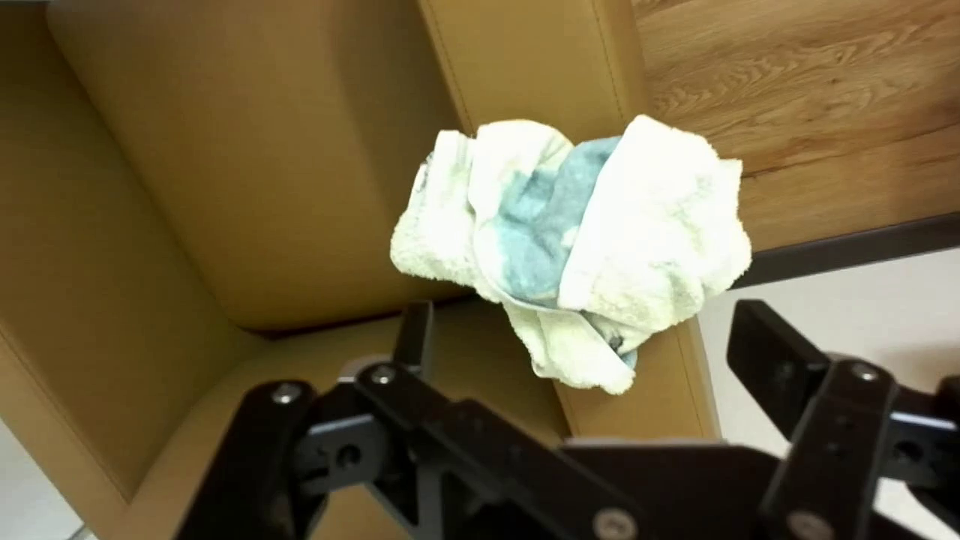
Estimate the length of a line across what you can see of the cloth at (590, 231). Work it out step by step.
Real size ≈ 18.0 cm
Edges: (461, 133), (696, 312)
Size in the image = sqrt((696 - 461)^2 + (312 - 133)^2) = 295 px
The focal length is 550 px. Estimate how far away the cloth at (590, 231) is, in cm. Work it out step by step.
Distance from the camera = focal length * real size / size in the image = 550 * 18.0 / 295 = 33.6 cm
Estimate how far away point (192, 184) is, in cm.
71.3
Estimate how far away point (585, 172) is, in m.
0.316
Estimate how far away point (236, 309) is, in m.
0.819
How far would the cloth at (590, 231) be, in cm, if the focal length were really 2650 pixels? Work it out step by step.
Distance from the camera = focal length * real size / size in the image = 2650 * 18.0 / 295 = 161.7 cm
